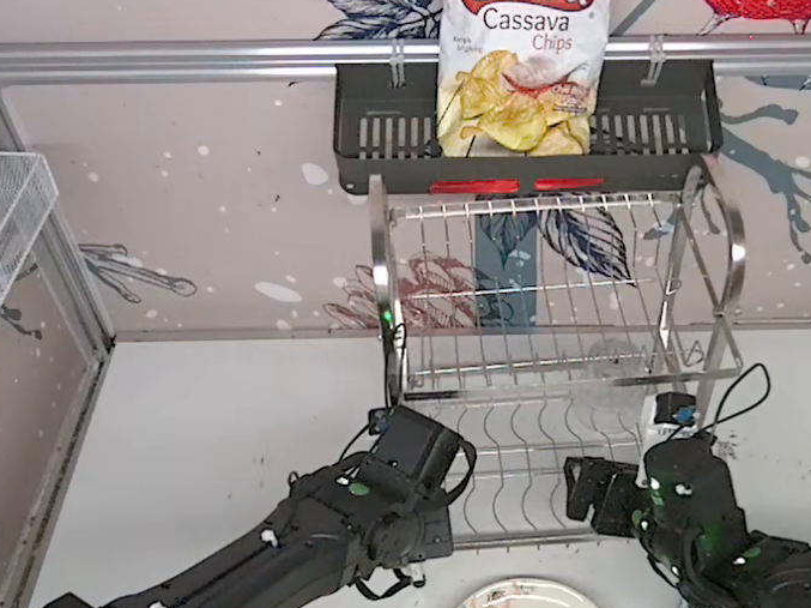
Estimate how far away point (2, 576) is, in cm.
104.3
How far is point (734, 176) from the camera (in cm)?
108.8
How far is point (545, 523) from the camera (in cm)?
97.4
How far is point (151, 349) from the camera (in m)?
1.25
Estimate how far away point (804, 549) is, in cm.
67.5
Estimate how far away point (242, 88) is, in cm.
101.3
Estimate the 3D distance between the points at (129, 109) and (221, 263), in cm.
22.6
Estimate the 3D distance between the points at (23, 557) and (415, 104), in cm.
72.1
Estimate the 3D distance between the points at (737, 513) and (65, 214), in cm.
91.1
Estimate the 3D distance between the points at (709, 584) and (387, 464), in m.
0.27
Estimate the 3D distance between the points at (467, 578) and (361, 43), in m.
0.61
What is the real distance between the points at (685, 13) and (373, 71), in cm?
34.6
